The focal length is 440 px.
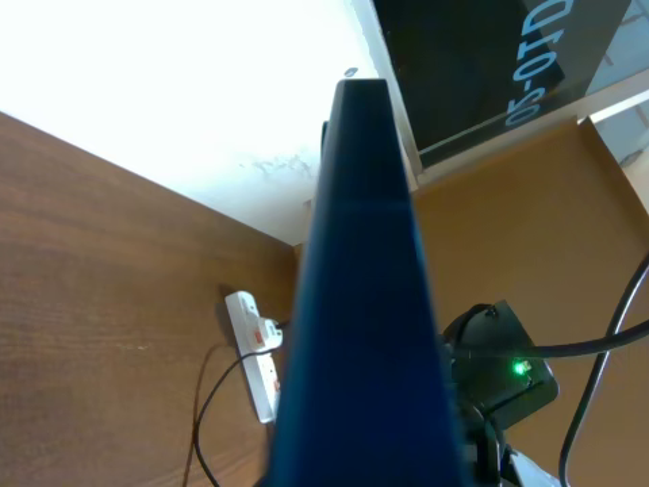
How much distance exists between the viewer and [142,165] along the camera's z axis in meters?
0.630

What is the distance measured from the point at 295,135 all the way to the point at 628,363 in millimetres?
819

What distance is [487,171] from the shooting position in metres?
1.050

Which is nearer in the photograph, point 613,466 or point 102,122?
point 102,122

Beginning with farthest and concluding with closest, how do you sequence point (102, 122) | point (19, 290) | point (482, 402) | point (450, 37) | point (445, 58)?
point (445, 58)
point (450, 37)
point (102, 122)
point (19, 290)
point (482, 402)

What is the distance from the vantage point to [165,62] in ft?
1.568

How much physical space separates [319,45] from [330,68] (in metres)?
0.047

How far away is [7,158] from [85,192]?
0.089 m

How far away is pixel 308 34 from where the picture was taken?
0.502 meters

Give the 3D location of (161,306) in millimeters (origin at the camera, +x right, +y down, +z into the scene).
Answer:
(-201, 78, 566)

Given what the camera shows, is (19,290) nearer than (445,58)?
Yes

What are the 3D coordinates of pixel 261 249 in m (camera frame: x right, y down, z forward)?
(-0.133, 0.013, 0.965)

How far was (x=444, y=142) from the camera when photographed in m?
0.997

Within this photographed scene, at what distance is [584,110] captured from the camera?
1.009m

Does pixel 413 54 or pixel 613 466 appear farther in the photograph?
pixel 613 466

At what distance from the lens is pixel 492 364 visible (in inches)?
10.24

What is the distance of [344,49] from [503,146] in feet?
2.158

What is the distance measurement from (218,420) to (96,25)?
1.505ft

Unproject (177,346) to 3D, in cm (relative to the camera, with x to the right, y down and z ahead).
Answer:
(-18.0, 12.9, 56.4)

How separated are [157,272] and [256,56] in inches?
11.69

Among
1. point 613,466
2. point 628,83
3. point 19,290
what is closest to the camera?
point 19,290

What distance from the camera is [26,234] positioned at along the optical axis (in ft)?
1.406

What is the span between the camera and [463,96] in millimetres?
827
